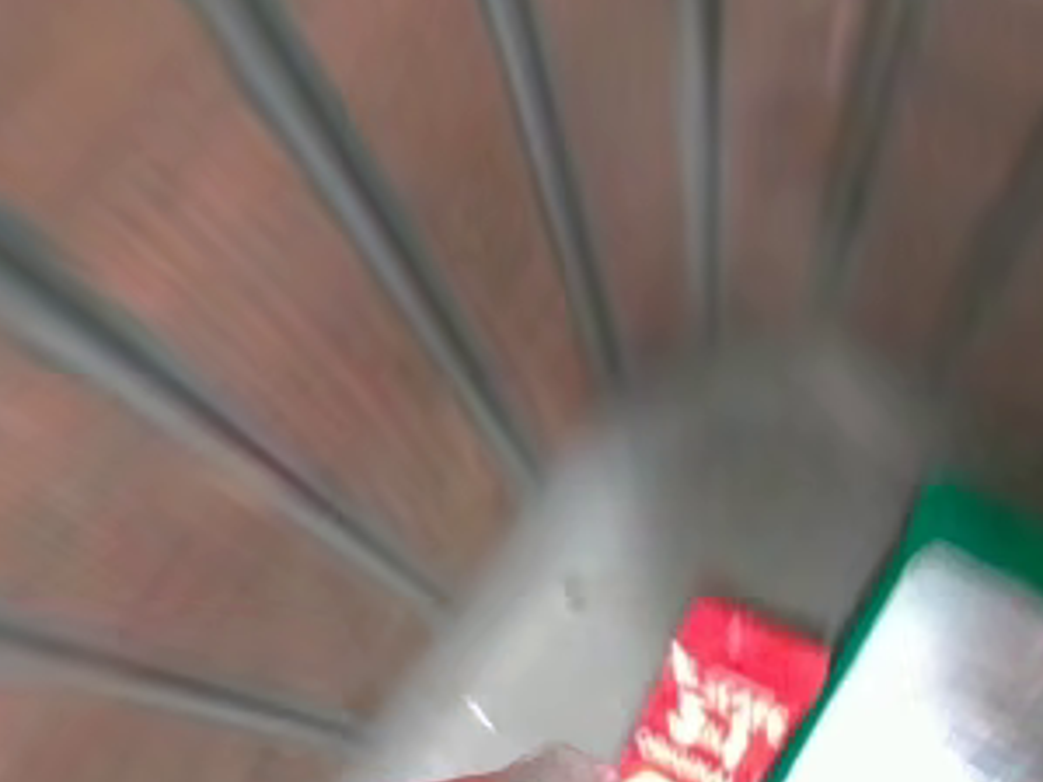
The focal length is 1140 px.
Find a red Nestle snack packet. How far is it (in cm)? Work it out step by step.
Location: (748, 672)
Endpoints: (654, 689), (779, 752)
Size in pixels = √((779 - 654)² + (752 - 689)²) = 140 px
Physical size ≈ 3.1 cm
Depth = focal length × physical size / size in pixels = 1140 × 3.1 / 140 = 25.2 cm
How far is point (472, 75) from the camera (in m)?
0.17
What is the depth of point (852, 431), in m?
0.27
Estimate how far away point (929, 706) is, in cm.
25.1
